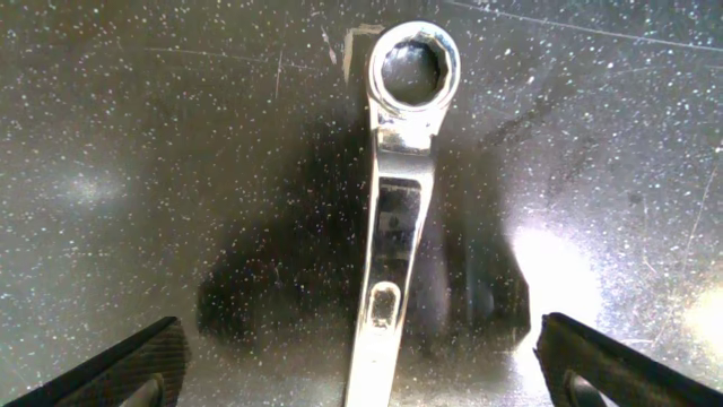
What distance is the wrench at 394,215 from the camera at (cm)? It's 9.1 cm away.
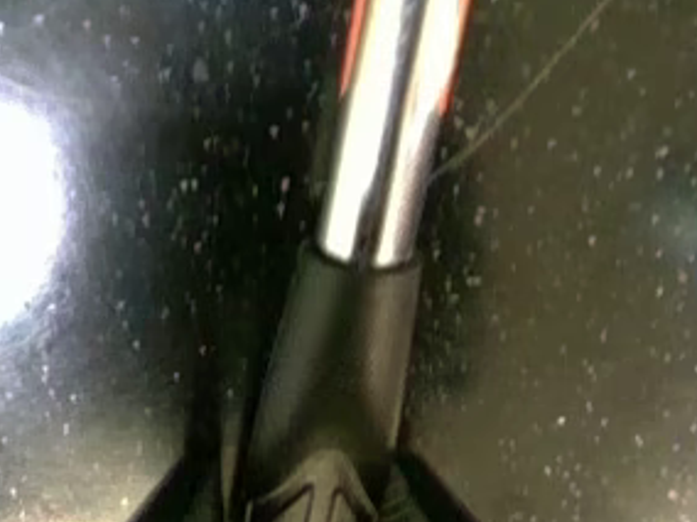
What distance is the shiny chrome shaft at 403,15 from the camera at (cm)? It's 7.6 cm away.
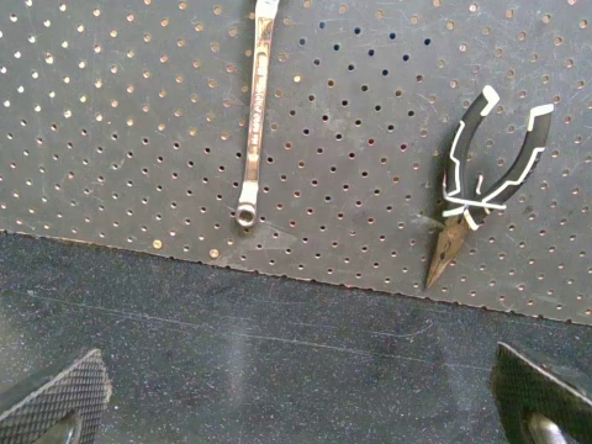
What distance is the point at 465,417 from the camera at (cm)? It's 26.3 cm away.
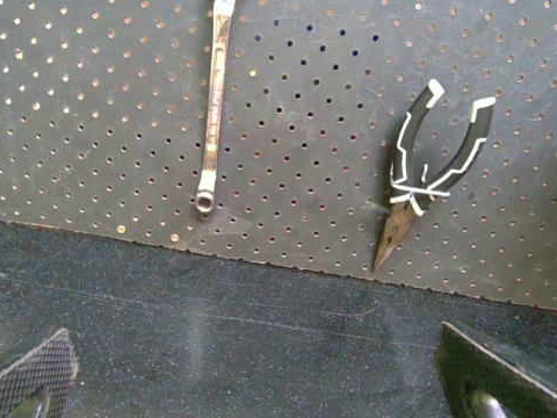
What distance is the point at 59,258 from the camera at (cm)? It's 31.9 cm away.
